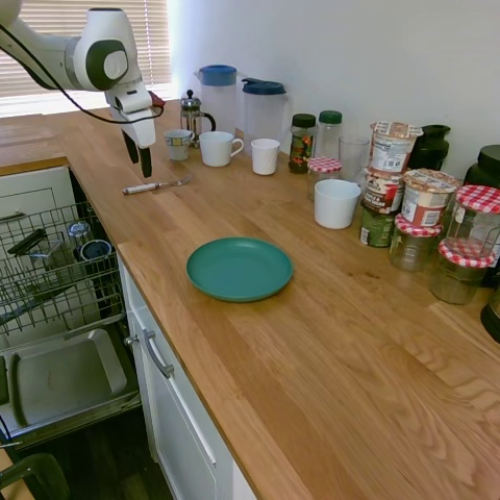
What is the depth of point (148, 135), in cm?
85.6
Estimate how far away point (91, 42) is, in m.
0.719
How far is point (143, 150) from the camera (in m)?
0.912
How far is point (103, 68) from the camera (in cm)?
73.1
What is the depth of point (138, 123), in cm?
83.4
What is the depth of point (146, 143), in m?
0.862
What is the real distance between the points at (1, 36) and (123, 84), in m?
0.234
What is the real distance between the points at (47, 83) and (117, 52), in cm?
15.4
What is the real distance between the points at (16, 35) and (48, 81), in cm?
9.8
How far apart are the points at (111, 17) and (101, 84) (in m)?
0.132
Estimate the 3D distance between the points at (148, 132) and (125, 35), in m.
0.186
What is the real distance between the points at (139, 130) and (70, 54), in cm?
18.5
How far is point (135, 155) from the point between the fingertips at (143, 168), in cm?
4.4
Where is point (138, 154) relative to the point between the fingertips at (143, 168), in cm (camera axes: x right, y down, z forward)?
-1.7, -3.8, 1.7
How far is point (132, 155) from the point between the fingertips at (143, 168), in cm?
4.6
